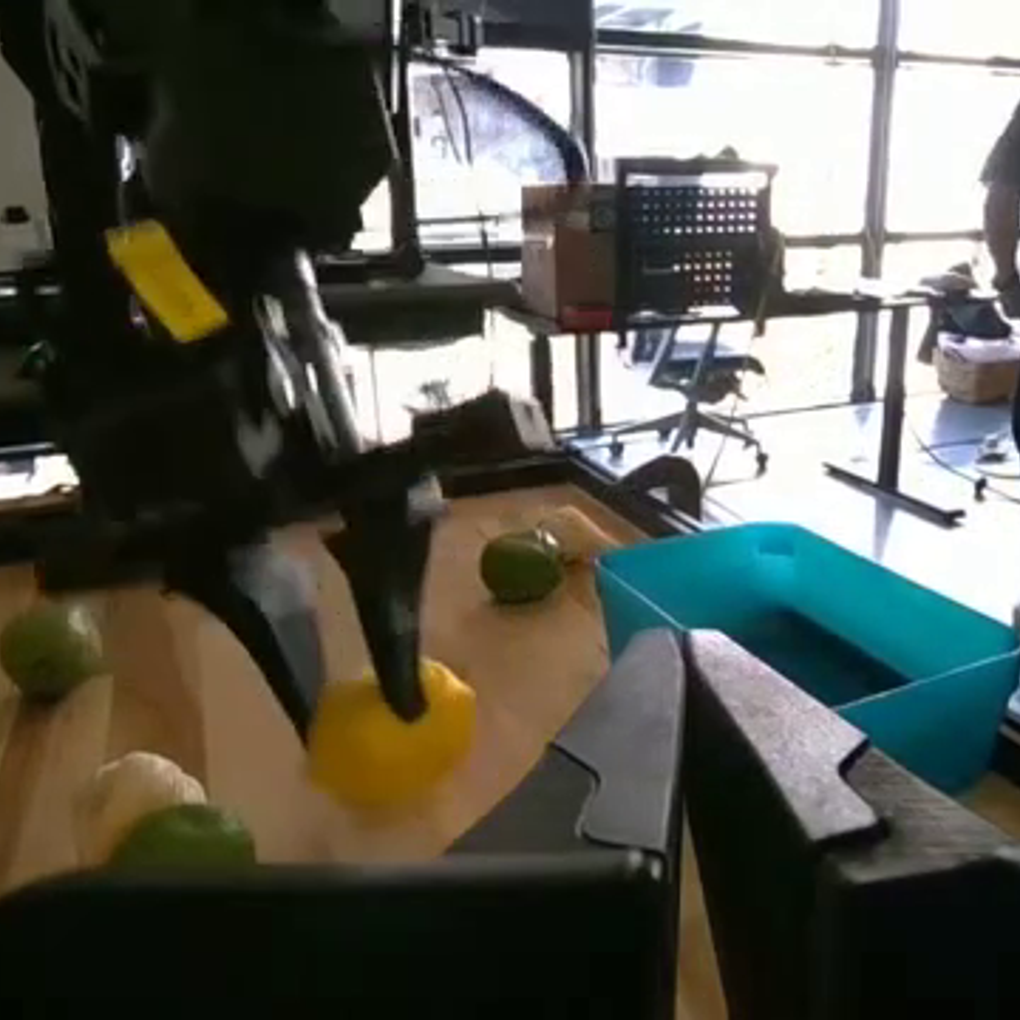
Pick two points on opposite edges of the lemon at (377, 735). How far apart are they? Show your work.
Actual span ≈ 5.6 cm
Opposite edges: (313, 735), (471, 735)
Apparent span = 471 − 313 = 158 px
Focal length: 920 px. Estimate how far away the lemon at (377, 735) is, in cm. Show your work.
Depth = focal length × actual span ÷ apparent span = 920 × 5.6 ÷ 158 = 32.6 cm
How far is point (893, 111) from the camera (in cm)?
412.0
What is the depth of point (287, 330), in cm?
31.0
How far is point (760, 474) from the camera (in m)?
3.687
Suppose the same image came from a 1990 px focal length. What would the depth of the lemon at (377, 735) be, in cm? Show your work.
Depth = focal length × actual span ÷ apparent span = 1990 × 5.6 ÷ 158 = 70.5 cm
